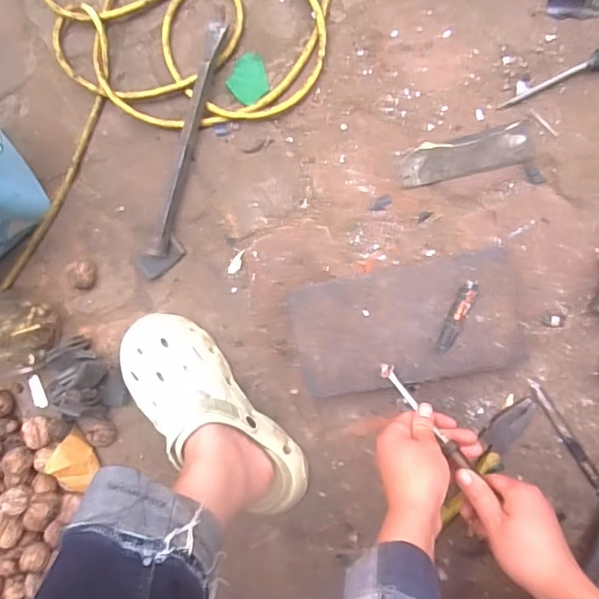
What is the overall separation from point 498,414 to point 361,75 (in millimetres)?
394

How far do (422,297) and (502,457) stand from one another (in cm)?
20.8

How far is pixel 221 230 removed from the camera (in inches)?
24.56

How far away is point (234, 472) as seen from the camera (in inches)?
21.31

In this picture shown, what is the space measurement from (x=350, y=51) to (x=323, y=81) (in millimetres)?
41

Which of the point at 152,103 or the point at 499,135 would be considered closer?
the point at 499,135

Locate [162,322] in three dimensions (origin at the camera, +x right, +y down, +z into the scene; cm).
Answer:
(-15.4, 2.5, 60.1)

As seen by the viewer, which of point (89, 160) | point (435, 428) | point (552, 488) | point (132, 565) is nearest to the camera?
point (132, 565)

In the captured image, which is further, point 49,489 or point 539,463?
point 49,489

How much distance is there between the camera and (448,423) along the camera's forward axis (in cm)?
52.2

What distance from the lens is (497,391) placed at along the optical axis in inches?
22.69

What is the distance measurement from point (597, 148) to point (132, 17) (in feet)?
1.717

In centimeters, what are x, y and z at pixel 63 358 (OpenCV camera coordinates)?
(-27.7, 7.0, 62.6)

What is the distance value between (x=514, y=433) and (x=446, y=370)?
109 millimetres

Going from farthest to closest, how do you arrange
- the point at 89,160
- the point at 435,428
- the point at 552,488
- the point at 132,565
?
the point at 89,160 → the point at 552,488 → the point at 435,428 → the point at 132,565

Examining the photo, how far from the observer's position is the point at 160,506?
438 millimetres

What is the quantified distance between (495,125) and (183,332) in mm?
400

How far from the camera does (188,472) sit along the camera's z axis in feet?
1.682

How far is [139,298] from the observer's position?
2.131 ft

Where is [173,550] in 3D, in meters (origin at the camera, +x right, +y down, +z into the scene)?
(-0.097, 0.193, 0.411)

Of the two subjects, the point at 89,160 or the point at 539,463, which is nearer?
the point at 539,463

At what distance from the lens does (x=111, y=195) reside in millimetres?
644

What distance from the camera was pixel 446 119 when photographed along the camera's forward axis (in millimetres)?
557
